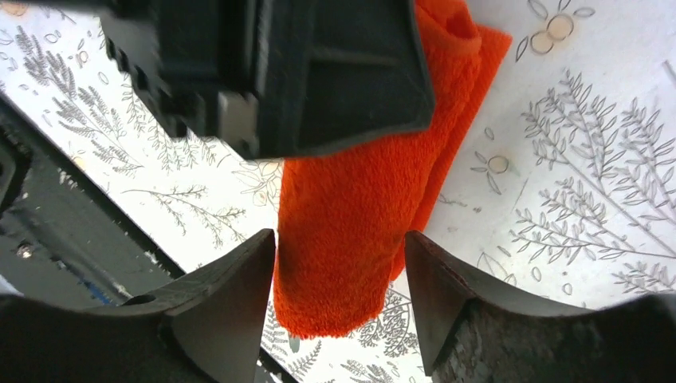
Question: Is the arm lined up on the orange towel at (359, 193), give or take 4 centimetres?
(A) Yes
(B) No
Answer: (A) Yes

